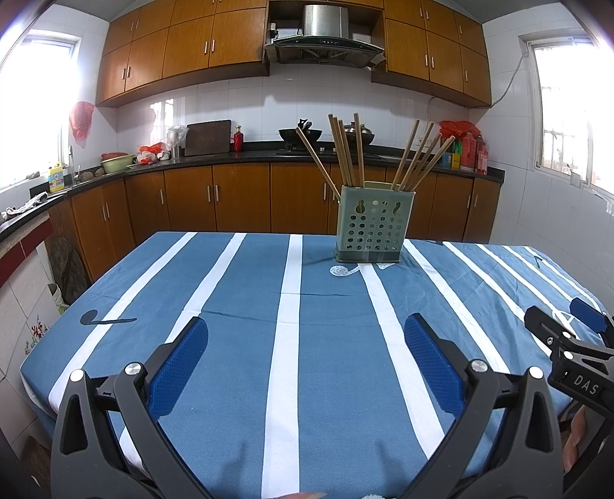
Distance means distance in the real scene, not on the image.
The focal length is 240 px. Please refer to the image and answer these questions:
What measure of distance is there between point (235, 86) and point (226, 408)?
218.7 centimetres

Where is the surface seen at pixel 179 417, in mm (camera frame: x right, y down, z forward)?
(-116, 154, 152)

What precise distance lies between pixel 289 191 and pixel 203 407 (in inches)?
55.61

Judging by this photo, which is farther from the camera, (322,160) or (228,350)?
(322,160)

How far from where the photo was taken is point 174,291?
0.33 m

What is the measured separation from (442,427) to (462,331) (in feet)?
0.51

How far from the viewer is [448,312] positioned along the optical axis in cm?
30.3

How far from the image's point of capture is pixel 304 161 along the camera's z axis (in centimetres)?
140.7

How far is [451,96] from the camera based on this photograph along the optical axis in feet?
5.09

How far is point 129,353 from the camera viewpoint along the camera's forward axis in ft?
0.67

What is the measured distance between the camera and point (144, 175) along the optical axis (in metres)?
1.34

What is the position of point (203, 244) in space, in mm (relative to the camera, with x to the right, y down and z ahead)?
(-229, -11, 492)

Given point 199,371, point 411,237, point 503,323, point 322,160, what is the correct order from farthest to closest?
1. point 411,237
2. point 322,160
3. point 503,323
4. point 199,371

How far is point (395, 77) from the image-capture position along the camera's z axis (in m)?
1.43

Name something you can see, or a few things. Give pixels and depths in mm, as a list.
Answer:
- holder (371, 225): 413 mm

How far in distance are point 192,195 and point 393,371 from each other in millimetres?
1580

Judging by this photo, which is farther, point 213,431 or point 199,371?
point 199,371

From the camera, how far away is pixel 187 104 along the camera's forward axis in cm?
164.5
